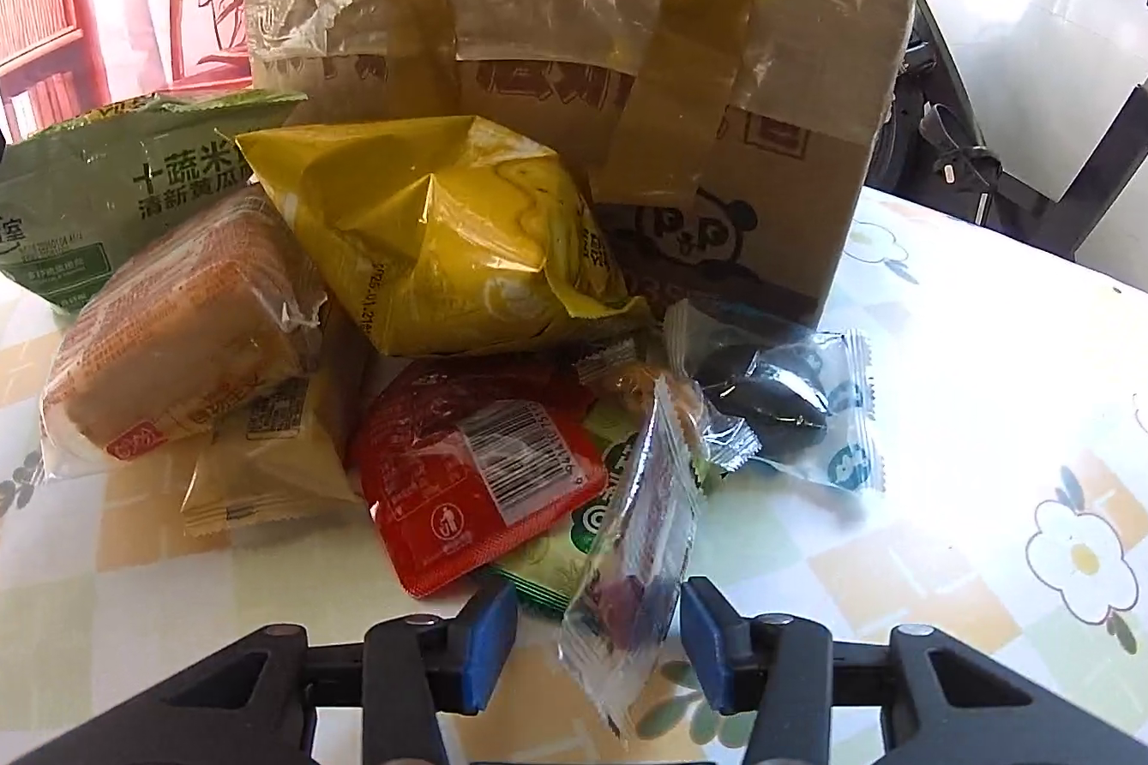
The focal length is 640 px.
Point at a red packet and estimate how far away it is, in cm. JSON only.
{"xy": [471, 469], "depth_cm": 17.3}
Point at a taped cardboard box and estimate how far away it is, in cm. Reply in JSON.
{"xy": [600, 41], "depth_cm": 18.0}
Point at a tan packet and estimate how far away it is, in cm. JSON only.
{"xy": [272, 469], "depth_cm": 16.8}
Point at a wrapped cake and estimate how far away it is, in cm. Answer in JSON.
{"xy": [180, 349], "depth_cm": 14.6}
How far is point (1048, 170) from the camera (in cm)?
91.3
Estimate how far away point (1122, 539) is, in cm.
18.5
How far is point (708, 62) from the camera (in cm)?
16.8
